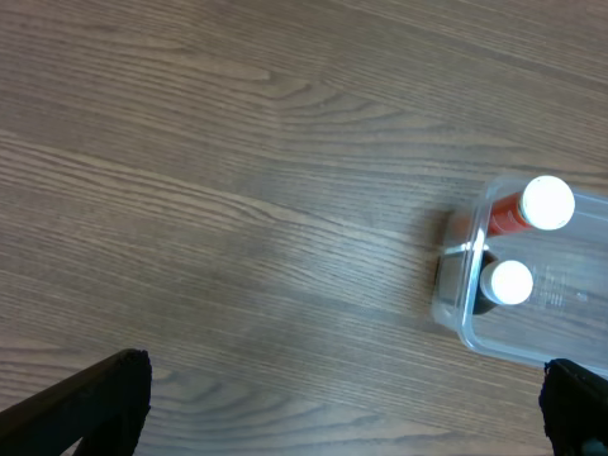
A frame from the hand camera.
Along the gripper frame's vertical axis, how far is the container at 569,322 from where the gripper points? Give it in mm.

186 mm down

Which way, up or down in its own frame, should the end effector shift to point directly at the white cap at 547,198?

Down

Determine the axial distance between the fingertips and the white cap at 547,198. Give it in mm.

Approximately 169 mm

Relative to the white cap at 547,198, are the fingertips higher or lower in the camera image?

Lower

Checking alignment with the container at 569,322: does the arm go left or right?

Right

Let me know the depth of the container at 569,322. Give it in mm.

Approximately 399 mm

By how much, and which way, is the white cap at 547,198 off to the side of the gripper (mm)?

128 mm right

